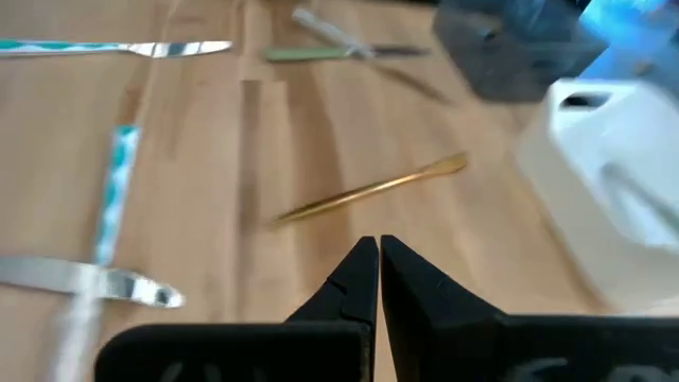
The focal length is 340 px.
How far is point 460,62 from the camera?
1.445 ft

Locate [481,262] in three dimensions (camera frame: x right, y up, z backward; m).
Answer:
(0.108, -0.057, -0.276)

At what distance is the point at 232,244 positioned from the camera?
24.5cm

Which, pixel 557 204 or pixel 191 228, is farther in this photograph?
pixel 557 204

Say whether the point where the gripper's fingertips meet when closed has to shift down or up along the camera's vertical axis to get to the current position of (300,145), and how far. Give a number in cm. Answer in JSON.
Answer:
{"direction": "up", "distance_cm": 6.0}

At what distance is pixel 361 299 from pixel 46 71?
390mm

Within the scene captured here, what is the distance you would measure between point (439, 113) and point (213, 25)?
282 millimetres

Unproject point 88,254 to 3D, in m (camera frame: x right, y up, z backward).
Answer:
(-0.169, -0.041, -0.222)

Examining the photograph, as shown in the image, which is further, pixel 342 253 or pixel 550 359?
pixel 342 253

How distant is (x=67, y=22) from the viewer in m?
0.35

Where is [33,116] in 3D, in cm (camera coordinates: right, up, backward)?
(-25.6, 6.1, -27.7)

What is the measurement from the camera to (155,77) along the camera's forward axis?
13.01 inches

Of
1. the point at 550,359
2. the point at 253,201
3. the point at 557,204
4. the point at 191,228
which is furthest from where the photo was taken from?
the point at 557,204

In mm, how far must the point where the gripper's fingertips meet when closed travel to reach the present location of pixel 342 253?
152

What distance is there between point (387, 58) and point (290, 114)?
0.552ft

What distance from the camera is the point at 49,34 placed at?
0.34 m

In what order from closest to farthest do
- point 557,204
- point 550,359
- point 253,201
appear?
point 550,359 < point 253,201 < point 557,204

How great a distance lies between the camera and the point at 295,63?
38.8 cm

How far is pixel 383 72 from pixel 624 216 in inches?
11.57

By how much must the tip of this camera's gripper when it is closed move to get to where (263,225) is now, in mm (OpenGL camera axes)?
(-73, -7, -150)

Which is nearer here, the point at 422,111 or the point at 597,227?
the point at 597,227

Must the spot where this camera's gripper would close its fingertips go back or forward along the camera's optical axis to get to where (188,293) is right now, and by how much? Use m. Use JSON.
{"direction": "forward", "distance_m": 0.110}

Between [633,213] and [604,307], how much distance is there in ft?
0.41

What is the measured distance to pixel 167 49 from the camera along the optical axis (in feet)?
1.18

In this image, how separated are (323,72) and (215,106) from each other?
12.8cm

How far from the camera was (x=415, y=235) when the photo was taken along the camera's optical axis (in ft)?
0.92

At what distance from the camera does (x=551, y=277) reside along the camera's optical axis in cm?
28.1
